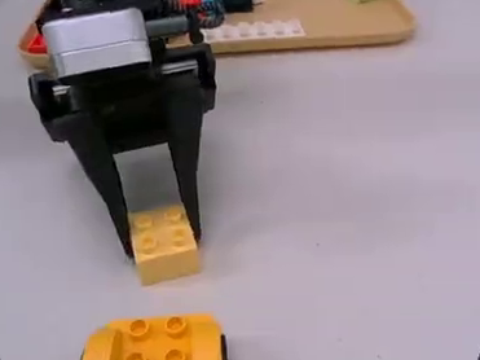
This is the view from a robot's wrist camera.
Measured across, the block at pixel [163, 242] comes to 0.031m.
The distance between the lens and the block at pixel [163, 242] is 0.262m.
